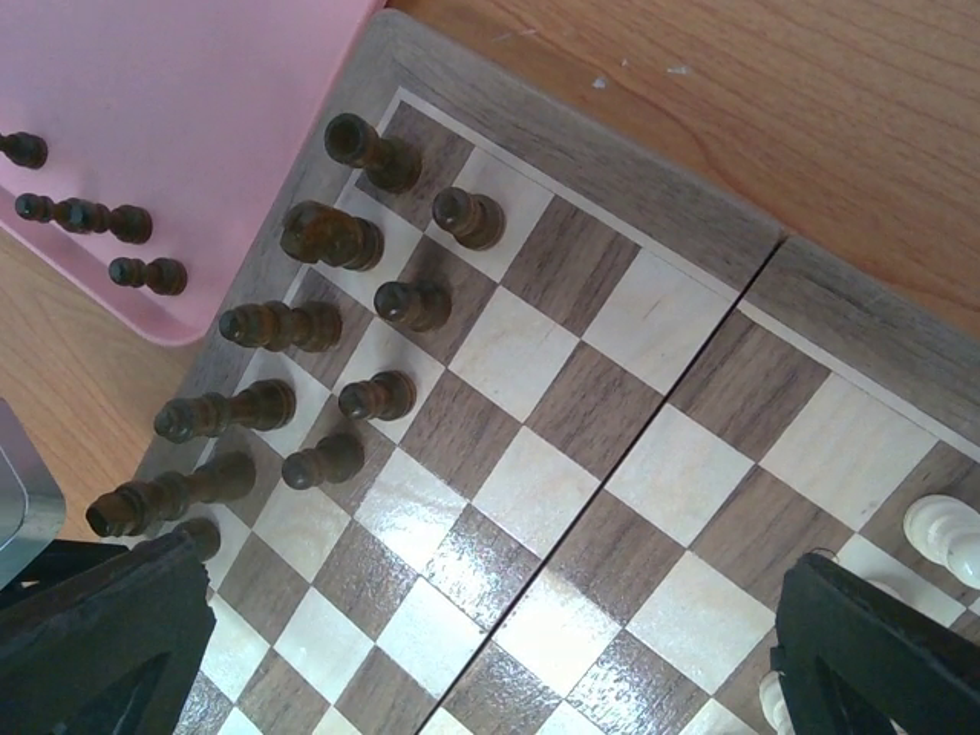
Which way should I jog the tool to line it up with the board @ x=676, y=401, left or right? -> The answer is right.
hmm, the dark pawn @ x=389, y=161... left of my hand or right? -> Left.
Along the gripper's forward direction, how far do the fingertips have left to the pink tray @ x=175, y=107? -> Roughly 19.0 cm ahead of the tips.
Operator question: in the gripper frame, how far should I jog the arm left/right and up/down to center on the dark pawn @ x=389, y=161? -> The in-plane displacement from the gripper axis to the dark pawn @ x=389, y=161 amounts to 3.3 cm left and 5.0 cm up.
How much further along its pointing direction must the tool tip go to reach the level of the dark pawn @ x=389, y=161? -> 11.2 cm more.
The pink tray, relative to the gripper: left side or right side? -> Left, judging by the image.
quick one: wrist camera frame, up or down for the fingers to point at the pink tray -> It has to go up to point at the pink tray.
